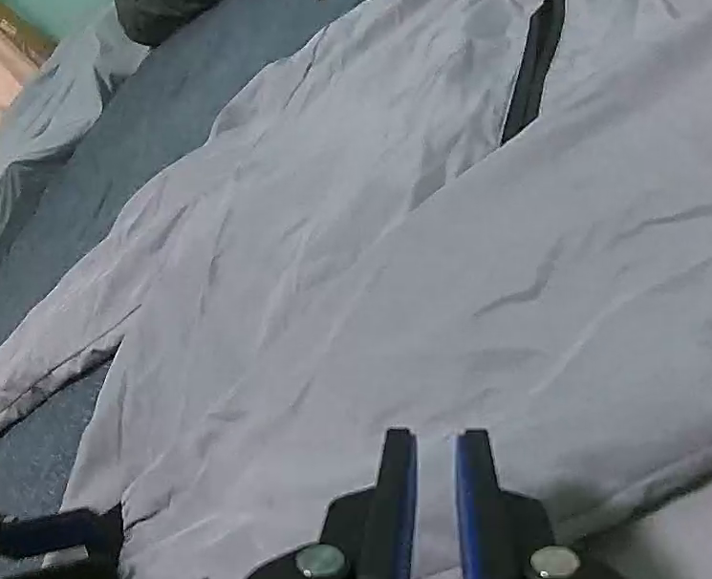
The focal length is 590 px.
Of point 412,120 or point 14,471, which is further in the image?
point 14,471

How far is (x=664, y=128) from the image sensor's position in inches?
7.80

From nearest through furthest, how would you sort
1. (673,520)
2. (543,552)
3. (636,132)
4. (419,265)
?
(543,552) < (673,520) < (636,132) < (419,265)

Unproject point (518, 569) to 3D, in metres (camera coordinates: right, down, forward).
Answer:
(0.023, 0.042, 0.078)

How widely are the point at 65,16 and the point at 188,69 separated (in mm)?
1201

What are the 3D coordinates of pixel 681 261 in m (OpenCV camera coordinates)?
(0.101, -0.009, 0.165)

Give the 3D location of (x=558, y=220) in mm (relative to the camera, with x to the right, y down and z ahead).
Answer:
(74, -26, 206)

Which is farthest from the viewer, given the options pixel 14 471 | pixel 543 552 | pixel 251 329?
pixel 14 471

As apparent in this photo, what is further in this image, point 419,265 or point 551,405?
point 419,265

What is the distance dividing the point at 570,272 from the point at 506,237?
34 millimetres

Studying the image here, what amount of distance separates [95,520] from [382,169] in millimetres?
231

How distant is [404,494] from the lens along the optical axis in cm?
9.9

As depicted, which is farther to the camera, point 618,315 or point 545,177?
point 545,177

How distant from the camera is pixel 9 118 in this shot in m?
1.434

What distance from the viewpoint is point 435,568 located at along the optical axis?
16.0cm

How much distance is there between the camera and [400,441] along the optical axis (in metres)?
0.116

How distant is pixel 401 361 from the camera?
21.8cm

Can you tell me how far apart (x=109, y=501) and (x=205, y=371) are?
0.096 metres

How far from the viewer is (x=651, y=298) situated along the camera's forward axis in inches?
6.49

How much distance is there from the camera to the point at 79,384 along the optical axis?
1.471 ft

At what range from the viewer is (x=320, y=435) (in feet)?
0.744

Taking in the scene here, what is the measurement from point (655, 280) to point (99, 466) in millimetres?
308

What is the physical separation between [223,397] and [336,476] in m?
0.097
